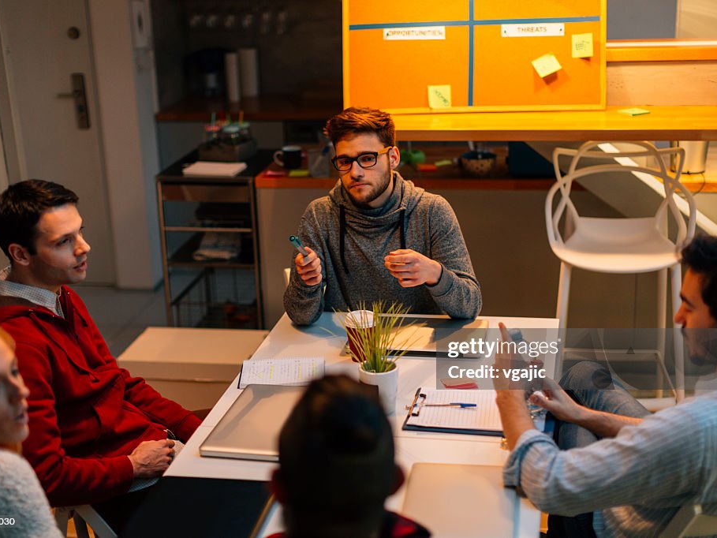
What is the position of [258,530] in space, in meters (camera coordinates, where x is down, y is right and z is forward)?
(0.45, -0.17, 1.41)

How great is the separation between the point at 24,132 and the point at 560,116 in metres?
2.18

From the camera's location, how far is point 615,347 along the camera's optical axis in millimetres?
3736

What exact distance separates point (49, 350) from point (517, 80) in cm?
199

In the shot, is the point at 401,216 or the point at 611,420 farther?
the point at 401,216

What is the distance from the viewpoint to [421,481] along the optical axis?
1534 mm

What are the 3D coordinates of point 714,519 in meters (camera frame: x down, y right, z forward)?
(0.43, 0.62, 1.40)

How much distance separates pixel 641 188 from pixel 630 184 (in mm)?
47

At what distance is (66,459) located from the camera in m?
1.73

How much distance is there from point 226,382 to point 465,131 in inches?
53.0

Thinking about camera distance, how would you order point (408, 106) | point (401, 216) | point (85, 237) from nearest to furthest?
point (401, 216) → point (408, 106) → point (85, 237)

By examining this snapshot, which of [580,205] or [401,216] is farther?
[580,205]

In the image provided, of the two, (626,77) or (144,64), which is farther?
(144,64)

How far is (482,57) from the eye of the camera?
3044mm

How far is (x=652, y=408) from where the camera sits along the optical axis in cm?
307

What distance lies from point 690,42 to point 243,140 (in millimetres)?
2077

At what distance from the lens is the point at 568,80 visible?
3.03 m

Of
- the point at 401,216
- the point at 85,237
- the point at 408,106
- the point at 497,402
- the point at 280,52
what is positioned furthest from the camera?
the point at 280,52

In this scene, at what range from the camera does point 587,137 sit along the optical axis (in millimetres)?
2747

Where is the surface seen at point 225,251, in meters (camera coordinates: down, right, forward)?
(-0.09, -0.64, 3.91)

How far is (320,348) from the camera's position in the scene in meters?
2.17

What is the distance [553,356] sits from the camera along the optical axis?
211 centimetres

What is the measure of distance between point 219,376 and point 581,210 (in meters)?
1.73
